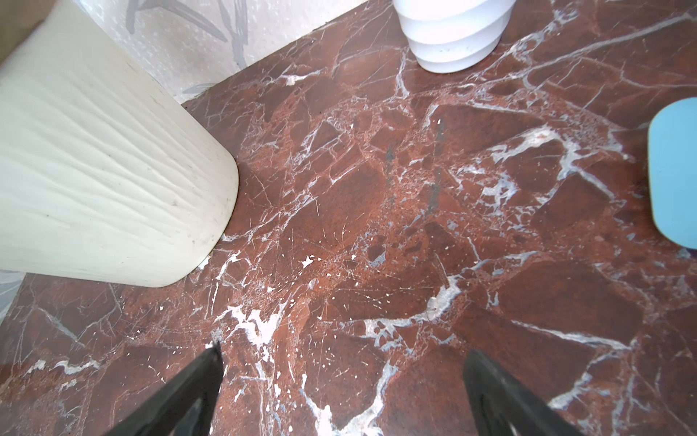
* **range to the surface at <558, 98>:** 22 centimetres
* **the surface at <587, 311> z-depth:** 16 centimetres
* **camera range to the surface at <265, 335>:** 24 centimetres
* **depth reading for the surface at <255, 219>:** 31 centimetres
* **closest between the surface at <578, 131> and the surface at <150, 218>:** The surface at <578, 131>
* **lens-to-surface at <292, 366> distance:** 22 centimetres
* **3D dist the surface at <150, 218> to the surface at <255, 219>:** 11 centimetres
